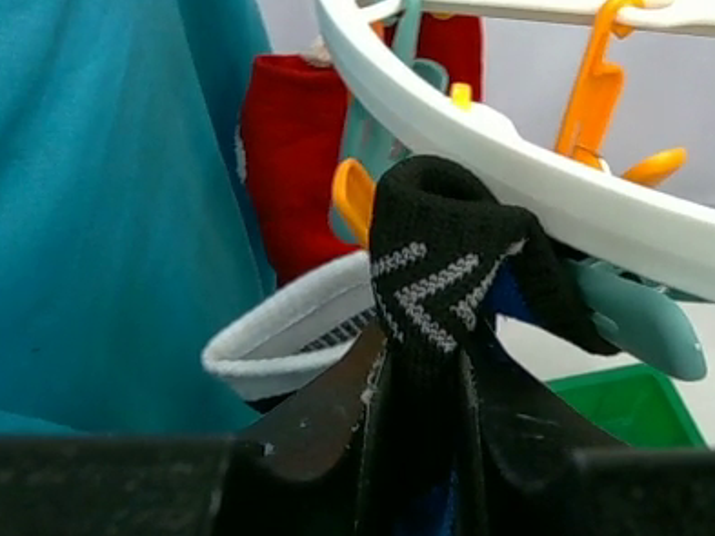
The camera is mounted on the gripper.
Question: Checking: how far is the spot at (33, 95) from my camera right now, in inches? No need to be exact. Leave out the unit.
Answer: 6

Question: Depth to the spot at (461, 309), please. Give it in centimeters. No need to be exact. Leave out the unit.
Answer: 12

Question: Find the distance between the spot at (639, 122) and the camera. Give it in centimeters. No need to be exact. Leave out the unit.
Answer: 69

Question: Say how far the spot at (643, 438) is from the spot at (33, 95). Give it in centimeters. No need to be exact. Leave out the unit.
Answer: 54

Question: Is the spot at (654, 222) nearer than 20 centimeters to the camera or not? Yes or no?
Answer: yes

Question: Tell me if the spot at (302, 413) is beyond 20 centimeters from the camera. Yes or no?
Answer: no

